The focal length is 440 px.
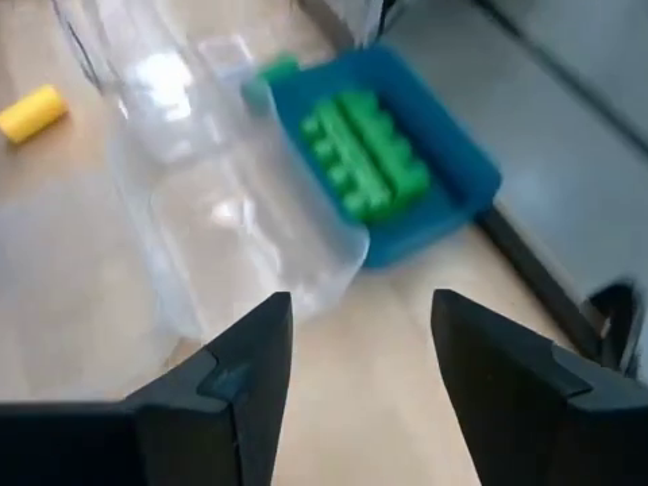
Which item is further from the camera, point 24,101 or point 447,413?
point 24,101

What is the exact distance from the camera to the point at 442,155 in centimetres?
39.4

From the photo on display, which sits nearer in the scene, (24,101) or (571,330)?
(571,330)

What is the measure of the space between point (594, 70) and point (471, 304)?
7.052 feet

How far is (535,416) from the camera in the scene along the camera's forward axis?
6.5 centimetres

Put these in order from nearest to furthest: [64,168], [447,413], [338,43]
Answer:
1. [447,413]
2. [64,168]
3. [338,43]

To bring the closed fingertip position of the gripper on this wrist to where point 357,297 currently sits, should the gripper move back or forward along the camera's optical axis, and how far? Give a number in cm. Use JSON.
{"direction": "forward", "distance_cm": 25.2}

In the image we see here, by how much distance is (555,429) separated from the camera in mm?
60

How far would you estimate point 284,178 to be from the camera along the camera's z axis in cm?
41.3

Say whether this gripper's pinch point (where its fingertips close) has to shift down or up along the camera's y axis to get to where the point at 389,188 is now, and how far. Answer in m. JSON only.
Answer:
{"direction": "up", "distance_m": 0.066}

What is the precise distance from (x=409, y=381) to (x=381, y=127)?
0.23m

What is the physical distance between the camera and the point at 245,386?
6.2cm

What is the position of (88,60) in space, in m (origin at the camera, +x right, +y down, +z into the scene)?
(-0.264, -0.205, 0.484)

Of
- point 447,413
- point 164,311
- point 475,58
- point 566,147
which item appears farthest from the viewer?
point 475,58

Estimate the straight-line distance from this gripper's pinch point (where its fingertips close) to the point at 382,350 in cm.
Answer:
24.4

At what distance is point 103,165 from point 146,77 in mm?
121

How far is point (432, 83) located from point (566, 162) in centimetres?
58.3

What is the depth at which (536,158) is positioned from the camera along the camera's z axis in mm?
1571

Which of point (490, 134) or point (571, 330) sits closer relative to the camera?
point (571, 330)

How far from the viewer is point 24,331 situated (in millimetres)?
340

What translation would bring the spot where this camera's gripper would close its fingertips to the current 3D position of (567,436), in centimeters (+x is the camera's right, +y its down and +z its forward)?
(2.3, 0.7, -5.1)

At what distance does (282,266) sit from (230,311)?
0.06 metres

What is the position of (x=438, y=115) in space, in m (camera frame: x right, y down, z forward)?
(0.099, -0.111, 0.380)

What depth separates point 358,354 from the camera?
0.34 metres

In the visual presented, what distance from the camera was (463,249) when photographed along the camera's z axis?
38.4 cm

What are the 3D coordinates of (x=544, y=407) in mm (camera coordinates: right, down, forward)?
(32, 24, 62)

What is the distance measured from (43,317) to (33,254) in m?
0.06
